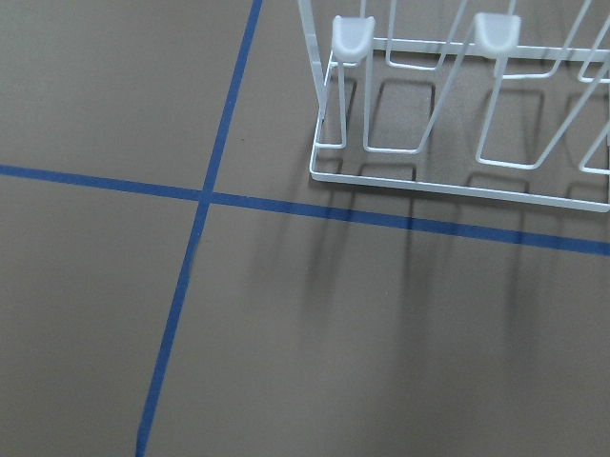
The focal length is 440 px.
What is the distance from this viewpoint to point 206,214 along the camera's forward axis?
0.376 meters

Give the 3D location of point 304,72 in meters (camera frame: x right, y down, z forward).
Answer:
(-0.001, -0.140, 0.399)

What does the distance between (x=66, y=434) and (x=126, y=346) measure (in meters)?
0.080

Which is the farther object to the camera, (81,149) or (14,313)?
(81,149)

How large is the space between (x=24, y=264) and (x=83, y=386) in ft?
0.408

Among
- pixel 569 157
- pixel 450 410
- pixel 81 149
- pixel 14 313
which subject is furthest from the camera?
pixel 81 149

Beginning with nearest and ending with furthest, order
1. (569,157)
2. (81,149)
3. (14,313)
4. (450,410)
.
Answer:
1. (450,410)
2. (569,157)
3. (14,313)
4. (81,149)

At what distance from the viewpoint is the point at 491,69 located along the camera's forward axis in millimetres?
371

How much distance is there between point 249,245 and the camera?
0.363 metres

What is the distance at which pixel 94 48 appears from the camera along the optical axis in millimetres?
445

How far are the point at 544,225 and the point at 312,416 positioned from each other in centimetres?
22.4

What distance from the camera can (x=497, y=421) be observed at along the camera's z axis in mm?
302

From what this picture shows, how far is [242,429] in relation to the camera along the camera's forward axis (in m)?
0.325

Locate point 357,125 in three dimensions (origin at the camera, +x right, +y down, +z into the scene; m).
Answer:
(0.044, -0.087, 0.375)

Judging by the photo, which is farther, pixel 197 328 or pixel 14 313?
pixel 14 313

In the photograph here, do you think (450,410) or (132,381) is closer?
(450,410)

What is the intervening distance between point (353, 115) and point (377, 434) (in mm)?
251

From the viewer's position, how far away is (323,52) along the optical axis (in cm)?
40.1

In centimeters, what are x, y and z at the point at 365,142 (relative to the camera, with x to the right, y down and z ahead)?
(4.6, -6.5, 34.0)

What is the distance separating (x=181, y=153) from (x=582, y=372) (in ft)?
1.173

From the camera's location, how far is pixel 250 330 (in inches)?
13.54

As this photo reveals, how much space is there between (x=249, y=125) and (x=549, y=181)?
0.250 meters

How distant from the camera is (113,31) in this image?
0.447 m
